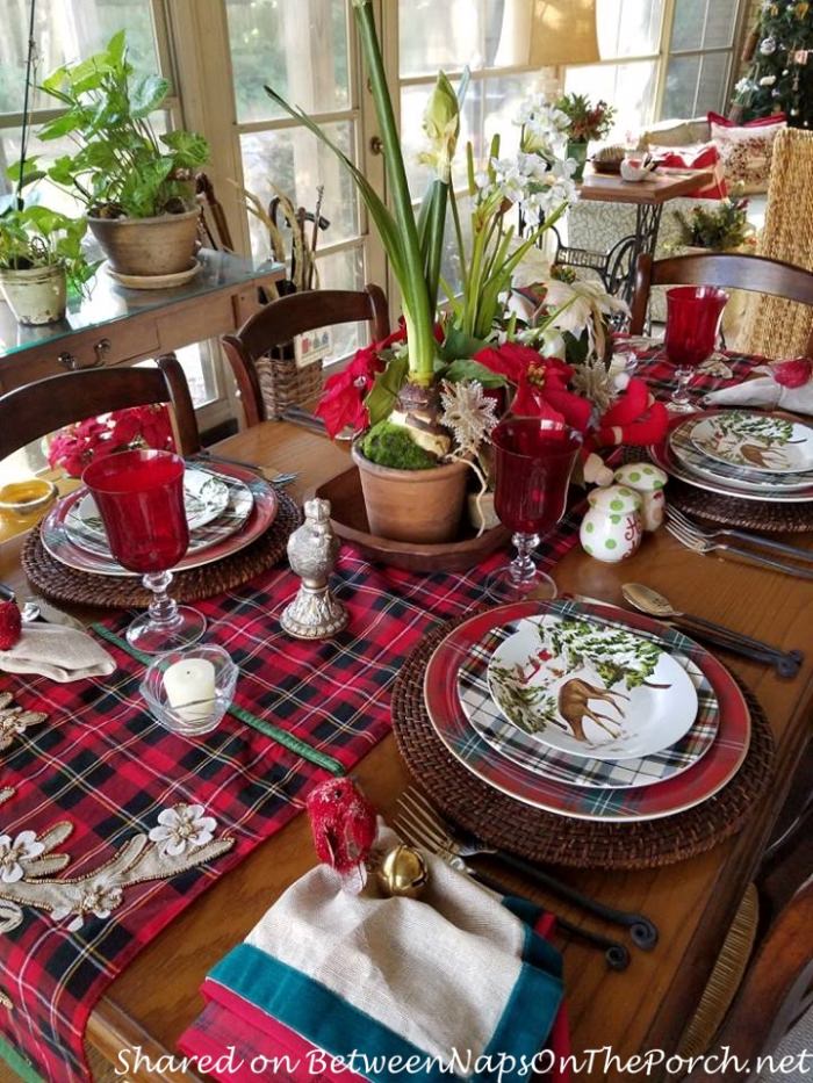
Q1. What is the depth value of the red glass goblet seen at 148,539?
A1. About 115 cm.

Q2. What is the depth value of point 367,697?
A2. About 111 cm.

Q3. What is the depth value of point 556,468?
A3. About 118 cm.

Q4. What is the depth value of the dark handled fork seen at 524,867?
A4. About 94 cm.

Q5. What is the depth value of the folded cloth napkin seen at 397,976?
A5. About 82 cm.

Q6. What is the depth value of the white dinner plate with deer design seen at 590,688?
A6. About 110 cm.

